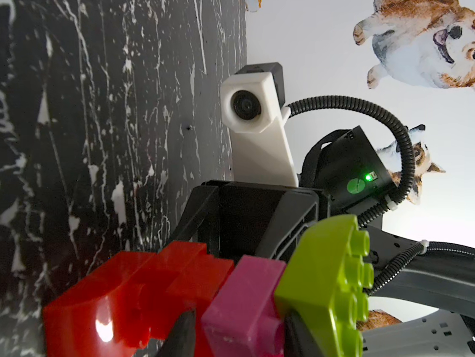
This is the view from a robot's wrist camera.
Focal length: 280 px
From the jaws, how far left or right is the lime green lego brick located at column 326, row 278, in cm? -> right 2.8 cm
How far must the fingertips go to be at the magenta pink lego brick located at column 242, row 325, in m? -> 0.014 m
